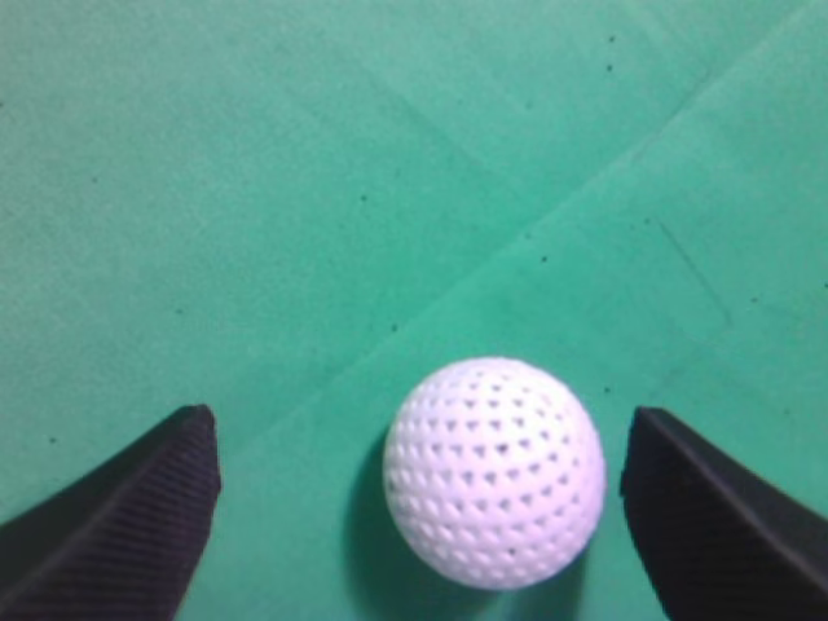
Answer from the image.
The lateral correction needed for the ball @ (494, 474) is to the right.
